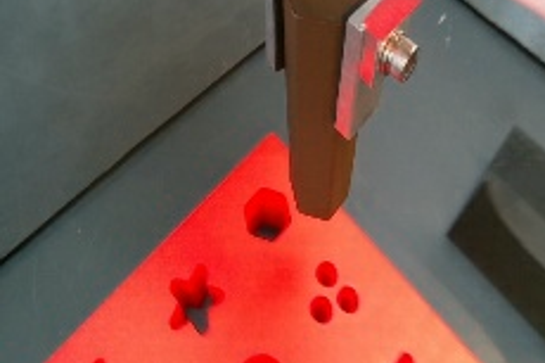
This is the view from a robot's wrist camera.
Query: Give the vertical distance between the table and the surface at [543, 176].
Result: It's 28 millimetres up.
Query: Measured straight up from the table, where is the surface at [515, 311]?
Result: It's 0 millimetres up.
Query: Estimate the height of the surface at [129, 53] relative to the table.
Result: Its height is 52 millimetres.
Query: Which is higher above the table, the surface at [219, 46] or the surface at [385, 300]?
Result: It's the surface at [385, 300].
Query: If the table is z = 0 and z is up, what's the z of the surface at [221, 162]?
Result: Its height is 0 millimetres.
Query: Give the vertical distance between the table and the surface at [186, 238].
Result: Its height is 49 millimetres.
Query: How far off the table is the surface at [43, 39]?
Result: Its height is 81 millimetres.
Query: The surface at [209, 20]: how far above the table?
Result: Its height is 41 millimetres.
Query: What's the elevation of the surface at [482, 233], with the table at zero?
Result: Its height is 34 millimetres.
